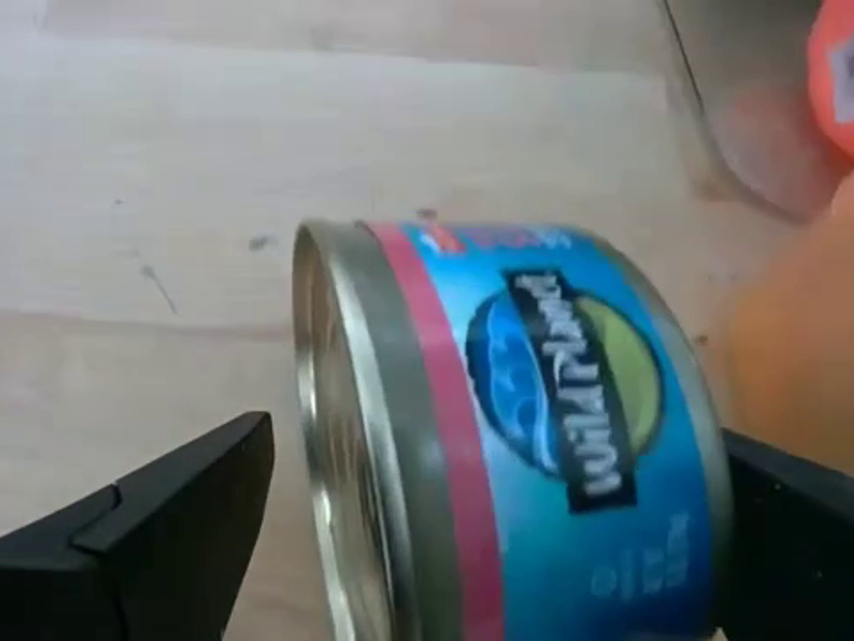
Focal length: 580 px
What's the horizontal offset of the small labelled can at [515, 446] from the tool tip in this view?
0.003 metres to the right
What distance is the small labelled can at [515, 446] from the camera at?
0.066 metres
